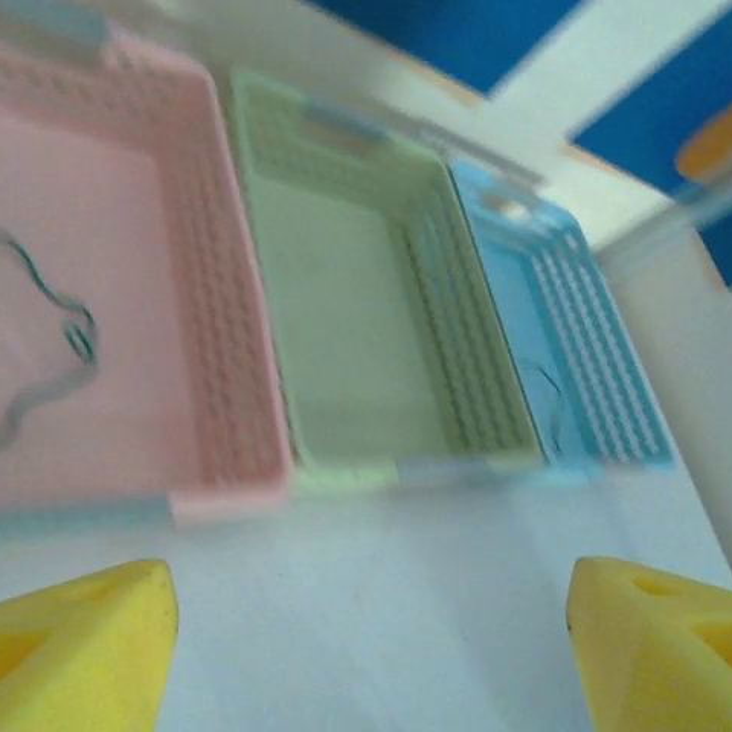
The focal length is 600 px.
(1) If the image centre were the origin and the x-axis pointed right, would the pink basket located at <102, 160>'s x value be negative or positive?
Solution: negative
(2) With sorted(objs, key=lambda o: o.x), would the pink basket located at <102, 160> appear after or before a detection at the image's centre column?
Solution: before
